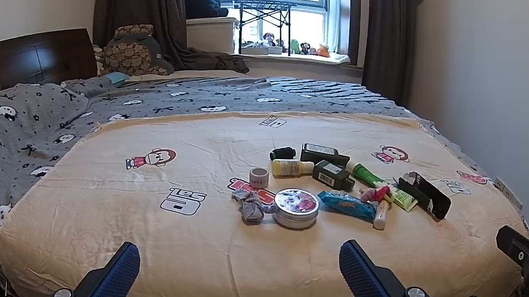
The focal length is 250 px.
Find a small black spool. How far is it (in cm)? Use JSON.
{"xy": [282, 153], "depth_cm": 50.0}
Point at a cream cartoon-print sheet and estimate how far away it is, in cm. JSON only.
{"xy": [169, 249], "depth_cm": 31.0}
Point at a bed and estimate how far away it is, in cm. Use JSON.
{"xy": [205, 292], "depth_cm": 26.8}
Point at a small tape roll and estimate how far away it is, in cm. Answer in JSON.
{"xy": [259, 178], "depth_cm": 41.6}
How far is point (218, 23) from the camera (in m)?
1.634
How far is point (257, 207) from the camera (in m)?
0.350
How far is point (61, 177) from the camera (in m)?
0.462
